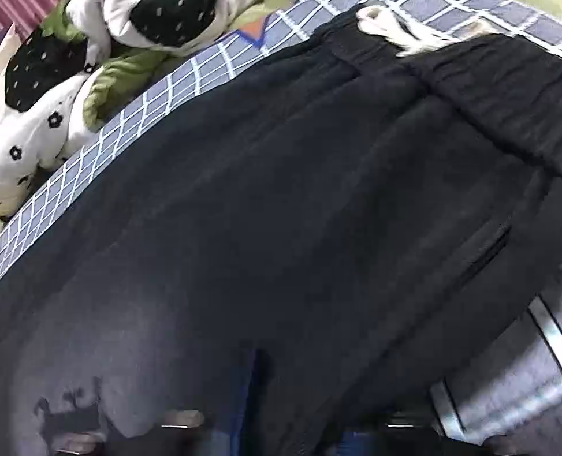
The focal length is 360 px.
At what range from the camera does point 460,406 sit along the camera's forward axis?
8.7cm

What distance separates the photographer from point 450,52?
0.425ft

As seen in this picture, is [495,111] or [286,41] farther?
[286,41]

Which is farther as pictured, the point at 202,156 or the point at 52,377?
the point at 202,156

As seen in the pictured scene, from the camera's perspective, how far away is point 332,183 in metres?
0.126

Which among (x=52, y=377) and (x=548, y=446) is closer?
(x=548, y=446)

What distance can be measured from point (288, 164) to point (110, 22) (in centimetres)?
45.7

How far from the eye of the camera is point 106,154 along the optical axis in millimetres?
408

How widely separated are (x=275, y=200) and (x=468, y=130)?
3.01 inches

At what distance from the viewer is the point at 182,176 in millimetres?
233

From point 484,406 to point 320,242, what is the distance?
0.244 feet

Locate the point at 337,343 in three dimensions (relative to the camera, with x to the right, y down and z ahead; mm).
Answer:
(16, 32, 96)

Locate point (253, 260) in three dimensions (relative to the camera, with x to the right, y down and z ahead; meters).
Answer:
(-0.010, 0.012, 0.127)

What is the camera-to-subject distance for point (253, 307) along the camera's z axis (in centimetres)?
11.7

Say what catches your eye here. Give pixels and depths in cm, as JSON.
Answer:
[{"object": "dark emblem", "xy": [72, 411], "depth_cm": 13.1}, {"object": "pants", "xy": [315, 214], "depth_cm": 12.2}, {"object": "white drawstring", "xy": [394, 30], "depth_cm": 18.9}, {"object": "white spotted duvet", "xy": [54, 111], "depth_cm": 46.4}]

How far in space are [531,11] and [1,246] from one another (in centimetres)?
76.6

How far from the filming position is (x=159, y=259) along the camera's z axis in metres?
0.155

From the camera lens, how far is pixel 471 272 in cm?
8.6
